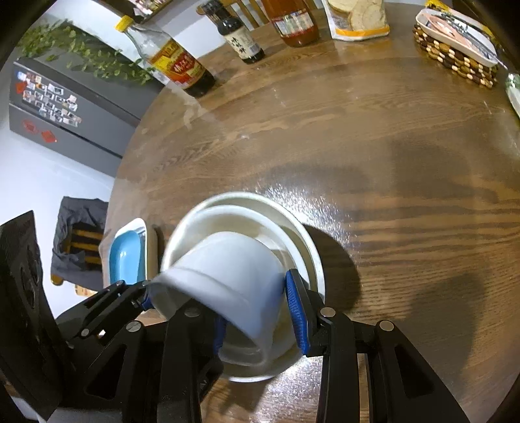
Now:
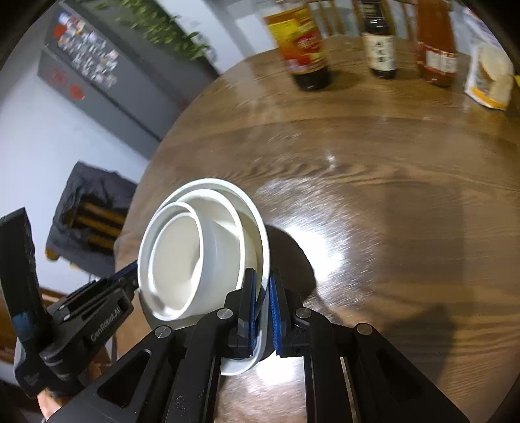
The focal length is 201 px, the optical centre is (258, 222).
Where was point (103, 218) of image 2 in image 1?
[94, 239]
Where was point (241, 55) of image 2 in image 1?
hidden
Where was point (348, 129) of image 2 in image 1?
[216, 116]
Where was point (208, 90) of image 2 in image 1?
[147, 114]
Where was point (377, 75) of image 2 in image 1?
[250, 61]
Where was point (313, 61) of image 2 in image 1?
[191, 76]
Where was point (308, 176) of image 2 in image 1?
[189, 158]
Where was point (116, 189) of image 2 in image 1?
[101, 213]
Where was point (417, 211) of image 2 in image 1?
[252, 153]
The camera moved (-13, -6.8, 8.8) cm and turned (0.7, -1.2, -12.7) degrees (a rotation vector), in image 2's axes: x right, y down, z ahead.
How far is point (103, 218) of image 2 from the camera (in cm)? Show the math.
In image 1: (94, 239)
Lens distortion: too large to triangulate
Depth ≈ 71.8 cm
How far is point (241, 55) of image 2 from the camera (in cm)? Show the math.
In image 1: hidden, so can't triangulate
Depth ≈ 93.3 cm
